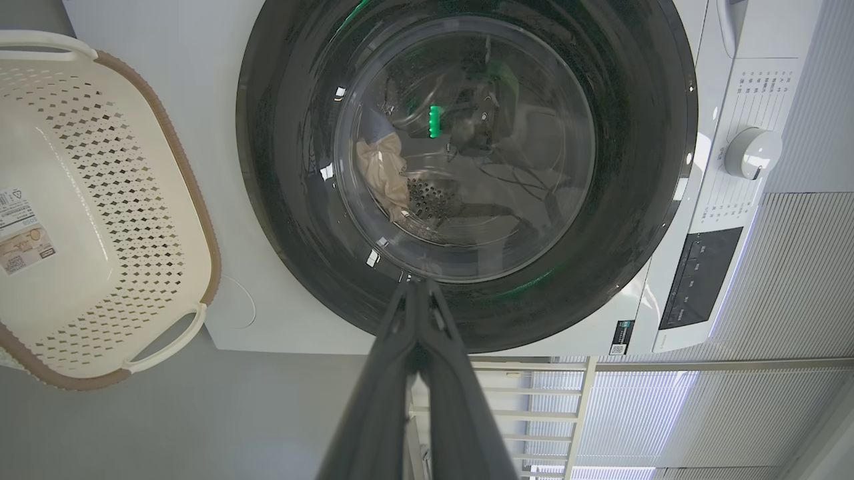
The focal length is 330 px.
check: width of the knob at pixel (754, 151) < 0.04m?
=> no
